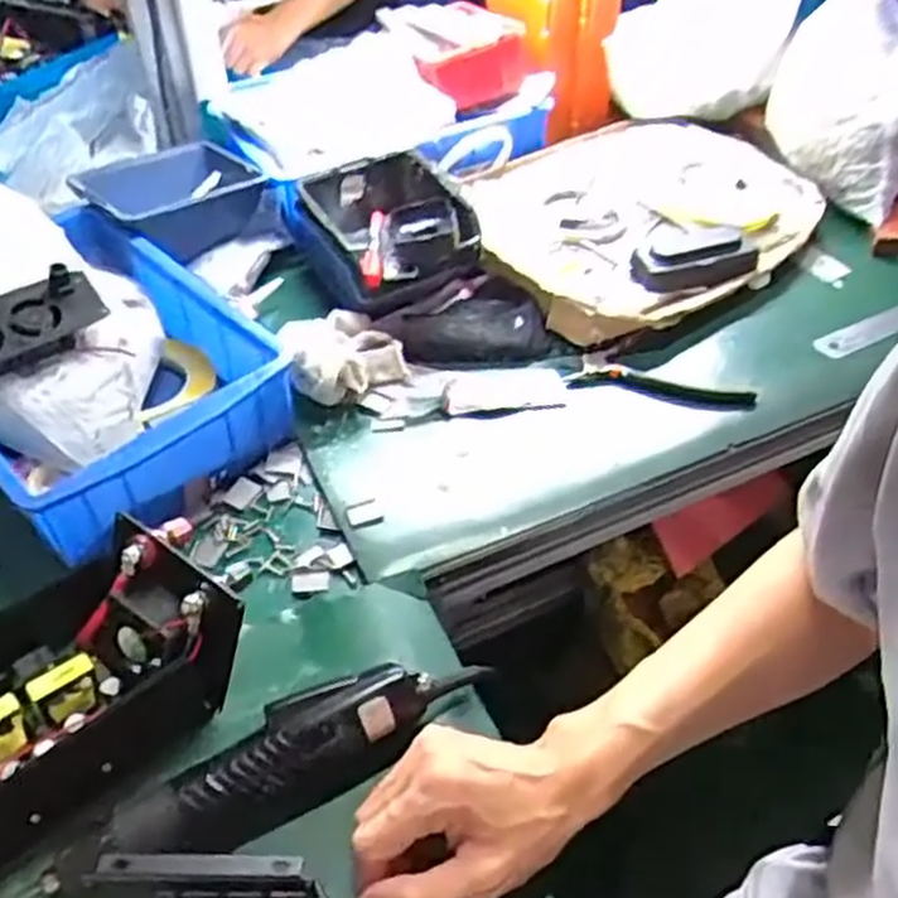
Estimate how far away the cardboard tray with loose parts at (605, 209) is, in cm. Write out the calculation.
Opposite edges: (508, 279), (783, 164)
Physical size parallel to the image plane ≈ 27.5 cm
Size in pixels = sqrt((783 - 508)^2 + (279 - 164)^2) = 298 px
Focal length ≈ 900 px
Distance = focal length * physical size / size in pixels = 900 * 27.5 / 298 = 83.1 cm
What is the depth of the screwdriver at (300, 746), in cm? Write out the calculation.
Opposite edges: (124, 852), (469, 667)
Physical size parallel to the image plane ≈ 21.6 cm
Size in pixels = sqrt((469 - 124)^2 + (852 - 667)^2) = 391 px
Distance = focal length * physical size / size in pixels = 900 * 21.6 / 391 = 49.7 cm
